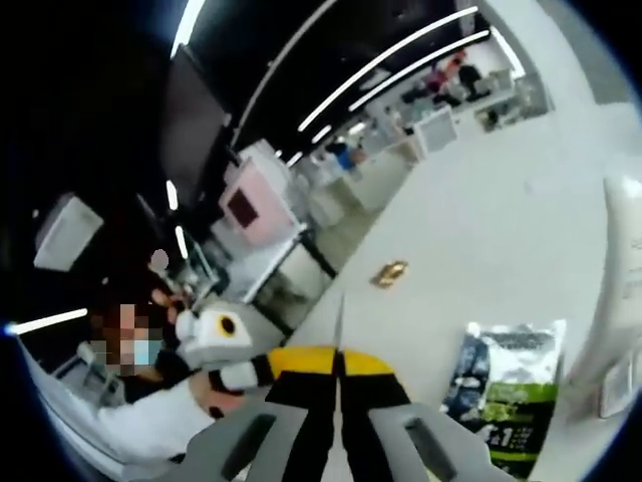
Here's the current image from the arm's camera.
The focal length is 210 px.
Looking at this photo, is the surface at (x=498, y=312) or the surface at (x=361, y=161) farther from where the picture was taken?

The surface at (x=361, y=161) is farther.

Tell me if the surface at (x=359, y=211) is beyond 6 m from the camera. Yes or no?

No

Report the depth value at the surface at (x=420, y=137).

I'd say 1.3 m.

